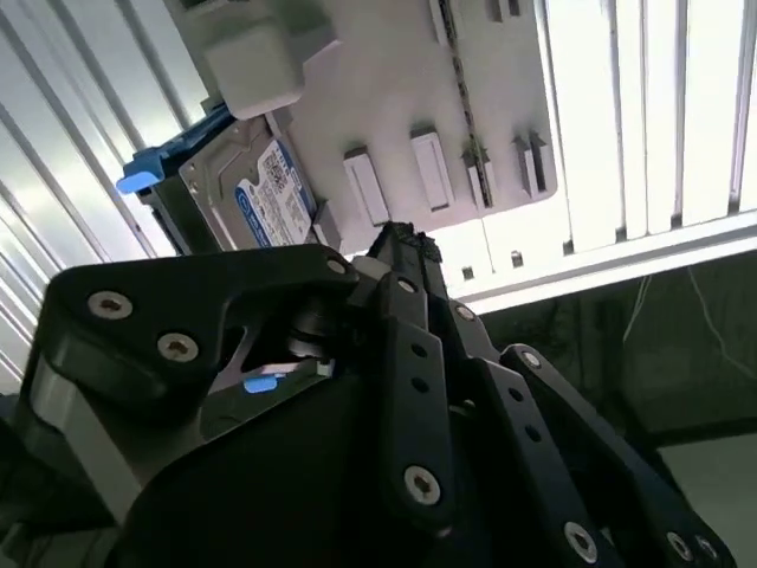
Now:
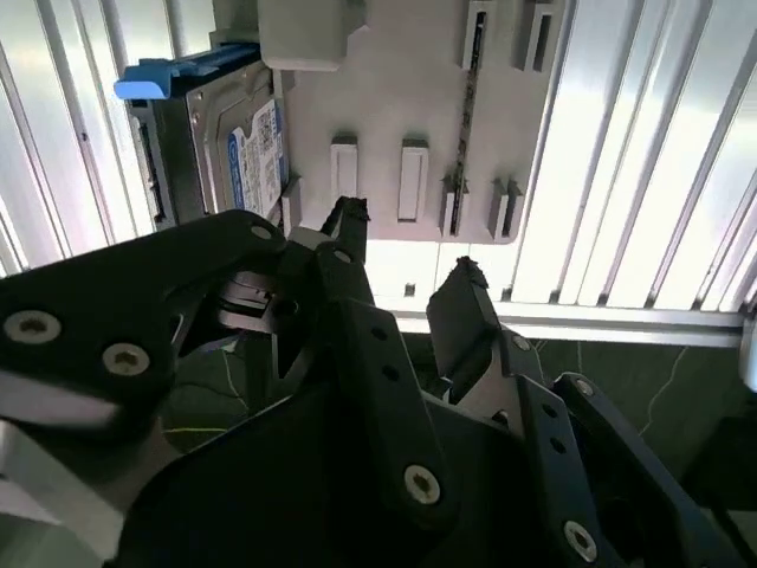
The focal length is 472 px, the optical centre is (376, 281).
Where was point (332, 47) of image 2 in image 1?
[285, 81]
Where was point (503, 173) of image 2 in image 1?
[521, 129]
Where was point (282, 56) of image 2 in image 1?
[247, 105]
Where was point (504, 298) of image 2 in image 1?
[567, 252]
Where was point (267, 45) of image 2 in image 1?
[231, 101]
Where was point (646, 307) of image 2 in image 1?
[730, 213]
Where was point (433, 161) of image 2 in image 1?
[445, 142]
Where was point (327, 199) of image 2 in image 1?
[358, 214]
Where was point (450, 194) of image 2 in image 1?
[471, 168]
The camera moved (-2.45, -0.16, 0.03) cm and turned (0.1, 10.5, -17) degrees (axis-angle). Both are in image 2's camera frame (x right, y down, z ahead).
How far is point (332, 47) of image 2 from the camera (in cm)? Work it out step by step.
Same point in image 1: (285, 81)
Lens distortion: small
Corrected for the turn = (285, 81) rotated by (-0.1, -10.5, 17) degrees = (259, 42)
Disparity in x = 259 - 332 = -73 px
Pixels from centre = 259 - 376 = -117 px
Depth = (focal length × move right - pixels from centre × move ahead) / disparity = (472 × (-2.45) - (-117) × 0.03) / (-73) = (-1156.4 - (-3.51)) / (-73) = -1152.89 / (-73) = 15.8 cm
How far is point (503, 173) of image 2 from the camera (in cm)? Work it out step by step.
Same point in image 1: (521, 129)
Lens distortion: small
Corrected for the turn = (521, 129) rotated by (-0.1, -10.5, 17) degrees = (467, 171)
Disparity in x = 467 - 503 = -36 px
Pixels from centre = 467 - 376 = 91 px
Depth = (focal length × move right - pixels from centre × move ahead) / disparity = (472 × (-2.45) - 91 × 0.03) / (-36) = (-1156.4 - 2.73) / (-36) = -1159.13 / (-36) = 32.2 cm
